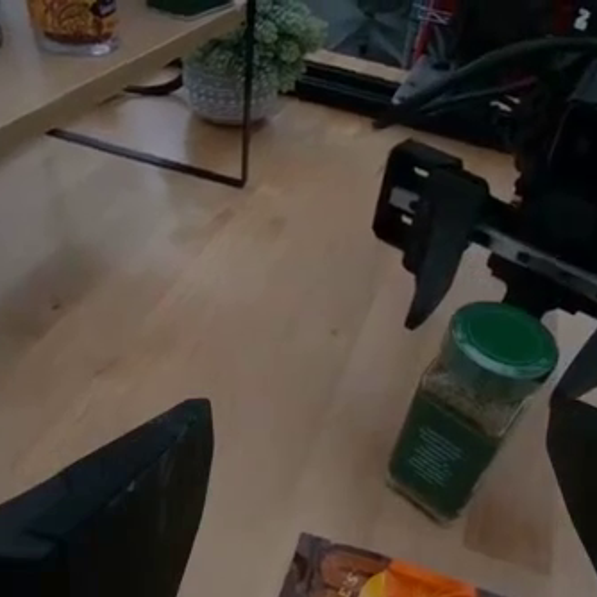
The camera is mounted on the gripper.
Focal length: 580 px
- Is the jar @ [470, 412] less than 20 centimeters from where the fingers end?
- yes
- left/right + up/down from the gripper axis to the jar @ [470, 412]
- right: 4.6 centimeters, then down: 5.8 centimeters
